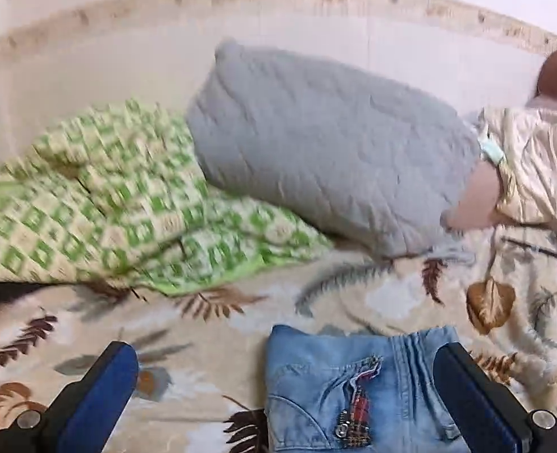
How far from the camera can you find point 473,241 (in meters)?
0.683

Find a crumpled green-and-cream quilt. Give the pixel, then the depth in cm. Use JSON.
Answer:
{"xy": [115, 217], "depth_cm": 53.0}

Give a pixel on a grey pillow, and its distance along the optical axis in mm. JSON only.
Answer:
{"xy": [330, 178], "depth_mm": 600}

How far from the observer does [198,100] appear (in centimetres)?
72.8

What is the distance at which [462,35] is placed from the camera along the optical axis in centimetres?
84.0

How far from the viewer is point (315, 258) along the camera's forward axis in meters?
0.624

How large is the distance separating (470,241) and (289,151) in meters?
0.438

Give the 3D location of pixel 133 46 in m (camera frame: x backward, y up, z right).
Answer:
(-0.840, 0.515, -0.413)

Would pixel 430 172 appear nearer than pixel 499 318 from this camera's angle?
No

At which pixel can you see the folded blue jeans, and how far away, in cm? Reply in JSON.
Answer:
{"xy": [358, 423], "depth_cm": 25.7}

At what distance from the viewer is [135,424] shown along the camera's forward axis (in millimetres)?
301

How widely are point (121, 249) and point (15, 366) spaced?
24.7cm

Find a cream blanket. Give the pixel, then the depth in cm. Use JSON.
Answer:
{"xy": [193, 416], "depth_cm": 32.1}

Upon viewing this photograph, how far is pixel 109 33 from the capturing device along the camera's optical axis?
815 millimetres

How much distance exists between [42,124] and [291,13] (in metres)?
0.832

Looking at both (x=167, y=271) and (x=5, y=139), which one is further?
(x=5, y=139)

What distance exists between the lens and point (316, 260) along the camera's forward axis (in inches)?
24.37

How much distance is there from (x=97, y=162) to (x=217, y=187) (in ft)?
0.806

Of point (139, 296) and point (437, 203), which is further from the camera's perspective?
point (437, 203)

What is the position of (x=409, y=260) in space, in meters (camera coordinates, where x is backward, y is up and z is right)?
(-0.597, -0.060, 0.235)

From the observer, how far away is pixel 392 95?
66.2cm
